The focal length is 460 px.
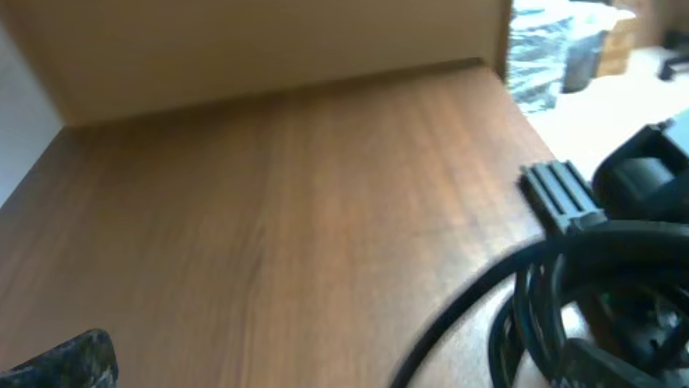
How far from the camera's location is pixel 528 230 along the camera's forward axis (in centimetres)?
50.2

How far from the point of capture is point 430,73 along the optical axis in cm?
82.2

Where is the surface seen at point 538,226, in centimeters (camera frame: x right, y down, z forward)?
(21.5, 3.6, 50.4)

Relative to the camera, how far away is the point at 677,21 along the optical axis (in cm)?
244.8

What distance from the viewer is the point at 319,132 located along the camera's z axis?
720 millimetres

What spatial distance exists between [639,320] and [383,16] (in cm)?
61.7

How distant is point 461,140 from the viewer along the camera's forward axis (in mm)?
649

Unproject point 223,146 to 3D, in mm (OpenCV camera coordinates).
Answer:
(-195, -76, 732)

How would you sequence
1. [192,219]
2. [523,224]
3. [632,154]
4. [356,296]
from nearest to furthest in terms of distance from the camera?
[632,154] < [356,296] < [523,224] < [192,219]

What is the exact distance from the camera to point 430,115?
2.340ft

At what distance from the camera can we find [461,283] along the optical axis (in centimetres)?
46.0

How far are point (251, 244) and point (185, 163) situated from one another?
237 millimetres

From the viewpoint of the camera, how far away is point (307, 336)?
43.8 centimetres

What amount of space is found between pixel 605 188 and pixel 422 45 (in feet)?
1.850

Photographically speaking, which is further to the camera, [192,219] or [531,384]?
[192,219]

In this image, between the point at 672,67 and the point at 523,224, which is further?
the point at 672,67

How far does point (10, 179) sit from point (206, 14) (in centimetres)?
41.3

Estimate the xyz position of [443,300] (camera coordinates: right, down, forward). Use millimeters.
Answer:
(97, 105, 448)

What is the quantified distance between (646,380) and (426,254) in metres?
0.427

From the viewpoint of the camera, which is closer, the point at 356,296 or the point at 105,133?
the point at 356,296

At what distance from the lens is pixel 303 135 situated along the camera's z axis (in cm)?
72.3

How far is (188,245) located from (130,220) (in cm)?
11.7

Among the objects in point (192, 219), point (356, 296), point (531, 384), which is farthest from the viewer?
point (192, 219)
